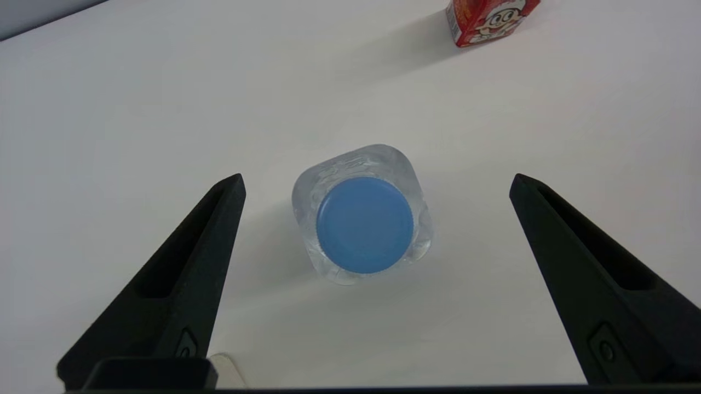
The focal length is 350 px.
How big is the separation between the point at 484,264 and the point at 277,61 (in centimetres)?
23.7

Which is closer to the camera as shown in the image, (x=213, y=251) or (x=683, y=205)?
(x=213, y=251)

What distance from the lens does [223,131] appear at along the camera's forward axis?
289mm

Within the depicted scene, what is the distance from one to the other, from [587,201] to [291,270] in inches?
9.79

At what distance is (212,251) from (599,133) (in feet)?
1.030

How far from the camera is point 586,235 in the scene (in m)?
0.090

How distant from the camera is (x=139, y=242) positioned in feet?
0.952

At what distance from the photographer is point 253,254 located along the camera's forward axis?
28.9 cm

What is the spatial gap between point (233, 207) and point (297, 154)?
18.2 cm

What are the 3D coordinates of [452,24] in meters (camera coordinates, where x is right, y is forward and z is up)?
(0.077, 0.280, 0.142)

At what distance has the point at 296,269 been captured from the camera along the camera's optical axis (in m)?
0.289

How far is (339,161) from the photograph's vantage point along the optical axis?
156mm

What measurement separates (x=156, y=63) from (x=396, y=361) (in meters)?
0.315

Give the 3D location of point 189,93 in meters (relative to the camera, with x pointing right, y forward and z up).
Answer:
(-0.137, 0.289, 0.089)

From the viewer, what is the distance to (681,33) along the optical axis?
0.933 ft

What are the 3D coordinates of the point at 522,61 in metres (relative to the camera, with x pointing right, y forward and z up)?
(0.136, 0.287, 0.115)

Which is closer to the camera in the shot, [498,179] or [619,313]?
[619,313]

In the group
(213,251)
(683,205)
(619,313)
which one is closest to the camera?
(619,313)

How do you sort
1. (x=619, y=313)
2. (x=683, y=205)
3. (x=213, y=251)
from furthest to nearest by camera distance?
(x=683, y=205) > (x=213, y=251) > (x=619, y=313)

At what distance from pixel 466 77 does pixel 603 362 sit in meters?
0.253

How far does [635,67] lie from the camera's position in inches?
11.22

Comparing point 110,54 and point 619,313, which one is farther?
point 110,54

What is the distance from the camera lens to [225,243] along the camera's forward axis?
10.2 centimetres
